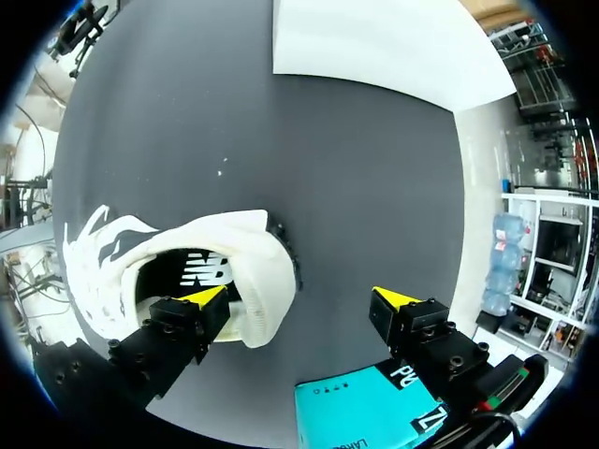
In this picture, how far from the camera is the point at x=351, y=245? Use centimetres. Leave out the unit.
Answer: 21.1
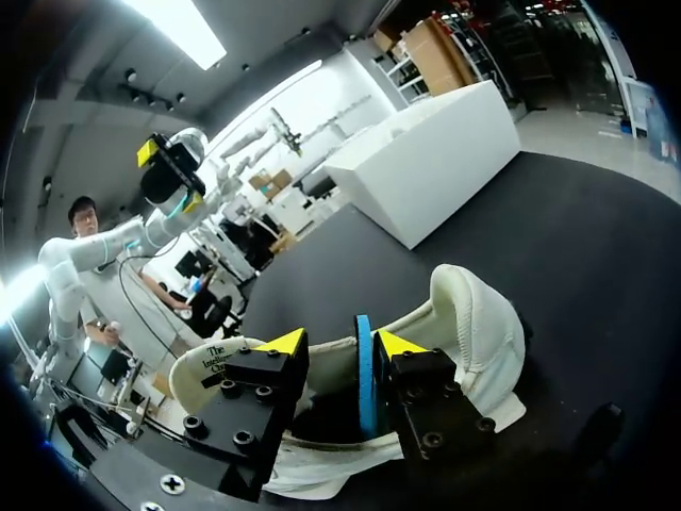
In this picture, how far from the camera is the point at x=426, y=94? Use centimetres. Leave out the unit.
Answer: 335.4
